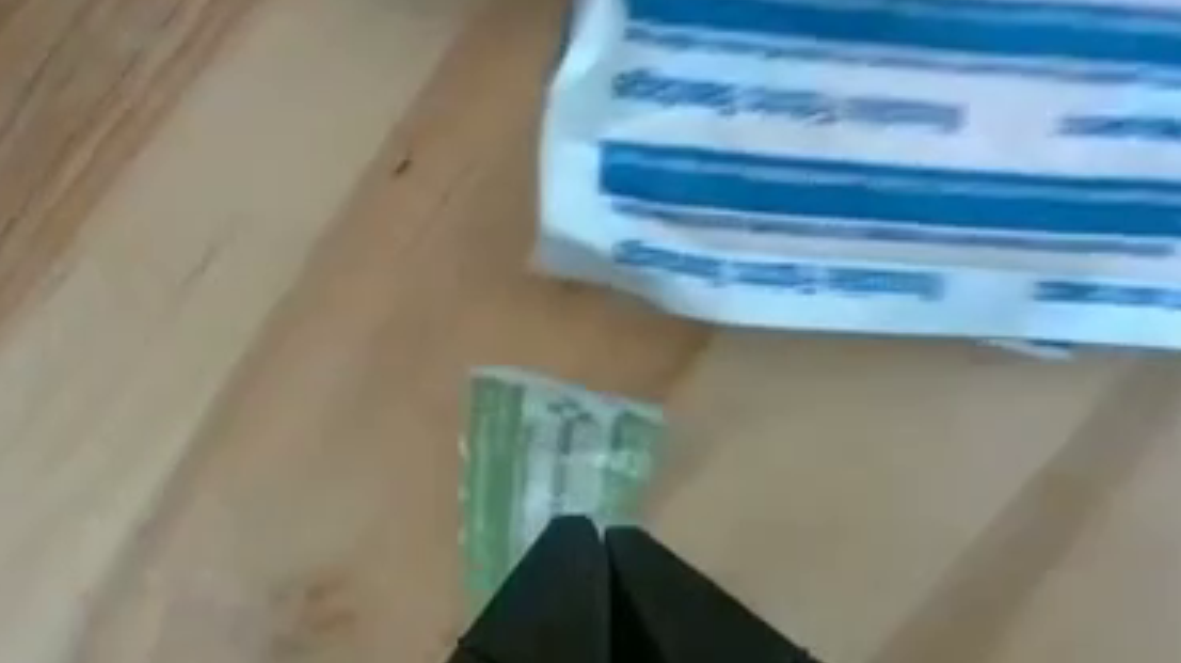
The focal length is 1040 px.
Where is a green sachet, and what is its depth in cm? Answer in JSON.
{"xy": [552, 456], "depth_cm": 12.3}
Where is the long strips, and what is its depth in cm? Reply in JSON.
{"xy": [958, 155], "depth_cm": 10.9}
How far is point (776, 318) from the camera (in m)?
0.111
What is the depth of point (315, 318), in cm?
11.7
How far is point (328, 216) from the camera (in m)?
0.114
